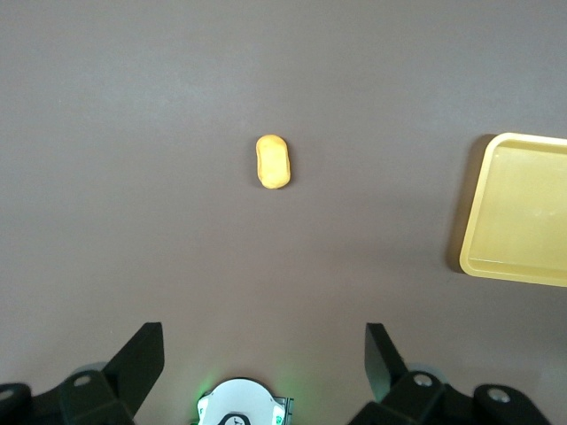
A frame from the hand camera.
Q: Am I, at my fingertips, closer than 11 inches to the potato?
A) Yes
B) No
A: B
